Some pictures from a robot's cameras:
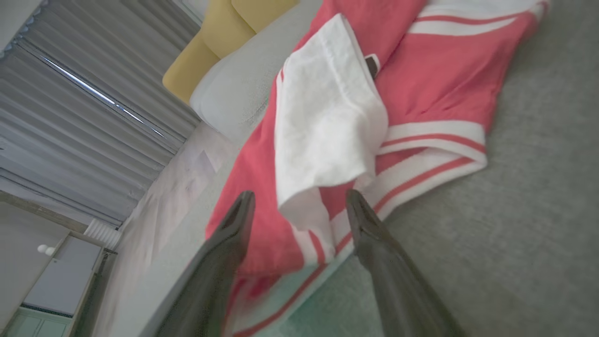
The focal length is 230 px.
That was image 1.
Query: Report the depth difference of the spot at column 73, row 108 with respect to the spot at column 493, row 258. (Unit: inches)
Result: Around 100.7 inches deeper.
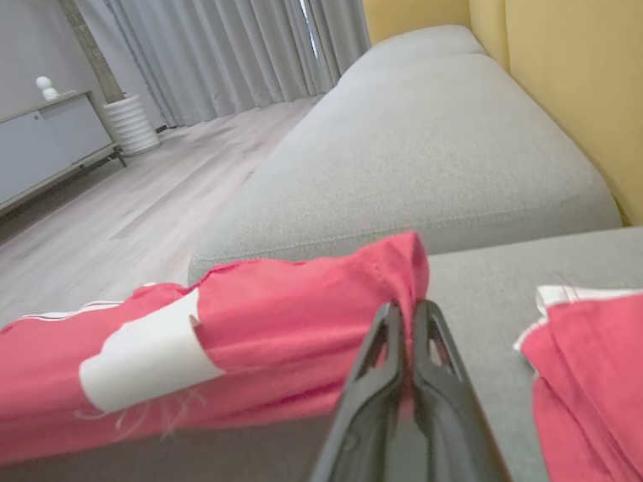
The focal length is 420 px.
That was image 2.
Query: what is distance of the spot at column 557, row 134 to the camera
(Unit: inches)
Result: Maybe 22.0 inches.
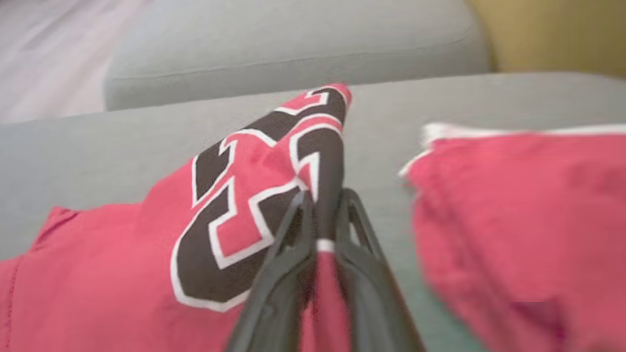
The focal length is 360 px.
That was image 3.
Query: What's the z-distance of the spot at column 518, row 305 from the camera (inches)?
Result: About 5.5 inches from the camera.
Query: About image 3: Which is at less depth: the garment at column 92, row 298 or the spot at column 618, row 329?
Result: The spot at column 618, row 329, by the look of it.
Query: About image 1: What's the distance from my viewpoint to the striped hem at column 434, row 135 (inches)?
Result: Estimated at 4.1 inches.
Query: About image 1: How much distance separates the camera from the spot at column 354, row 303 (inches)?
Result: Its depth is about 3.8 inches.
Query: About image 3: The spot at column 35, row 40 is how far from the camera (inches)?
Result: Somewhere near 60.9 inches.
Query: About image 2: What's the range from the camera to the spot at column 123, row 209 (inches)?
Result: The camera is 85.3 inches from the spot at column 123, row 209.
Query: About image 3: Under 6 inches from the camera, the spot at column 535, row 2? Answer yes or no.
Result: no
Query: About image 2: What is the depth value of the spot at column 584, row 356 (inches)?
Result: Approximately 6.0 inches.
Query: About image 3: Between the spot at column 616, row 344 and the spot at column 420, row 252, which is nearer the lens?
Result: The spot at column 616, row 344 is closer to the camera.
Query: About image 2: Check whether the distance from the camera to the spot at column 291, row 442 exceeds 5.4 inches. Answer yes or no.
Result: yes
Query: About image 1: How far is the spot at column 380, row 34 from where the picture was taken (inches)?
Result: Roughly 5.6 inches.
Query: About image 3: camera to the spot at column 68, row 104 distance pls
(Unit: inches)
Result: Looks like 44.4 inches.
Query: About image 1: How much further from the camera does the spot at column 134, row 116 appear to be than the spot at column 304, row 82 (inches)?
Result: By about 110.2 inches.
